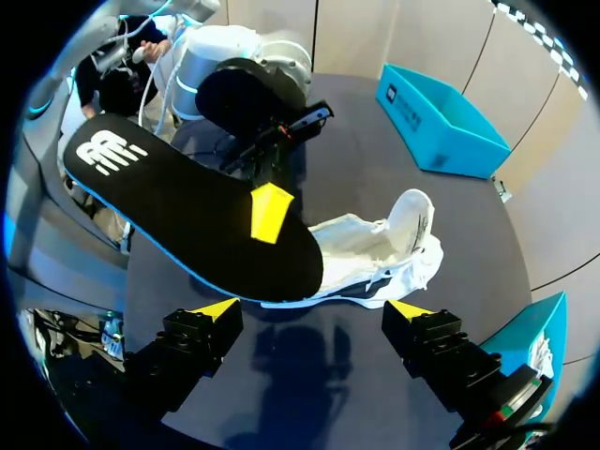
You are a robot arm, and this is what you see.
Query: What is the depth value of pixel (156, 153)?
a) 14.9 centimeters
b) 5.0 centimeters
c) 8.7 centimeters
Result: c
Query: Please report the distance between the lens and pixel (352, 342).
a) 24.4 centimeters
b) 12.6 centimeters
Result: a
Query: Estimate the camera's range to the insole at pixel (187, 216).
a) 9.6 centimeters
b) 5.0 centimeters
Result: a
Query: I need to know if pixel (360, 376) is closer than 50 centimeters to the camera.
a) No
b) Yes
Result: b
Query: Tell me which of pixel (404, 85) and pixel (158, 265) sits nearer to the lens.
a) pixel (158, 265)
b) pixel (404, 85)
Result: a
Query: From where this photo was taken, how far away is pixel (382, 382)?
a) 11.6 centimeters
b) 21.5 centimeters
Result: b
Query: What depth does the camera see pixel (233, 352) at?
a) 39.0 centimeters
b) 22.6 centimeters
Result: b
Query: In the actual world, the insole at pixel (187, 216) is how far from pixel (233, 352)?
a) 10.7 centimeters
b) 22.8 centimeters
Result: b
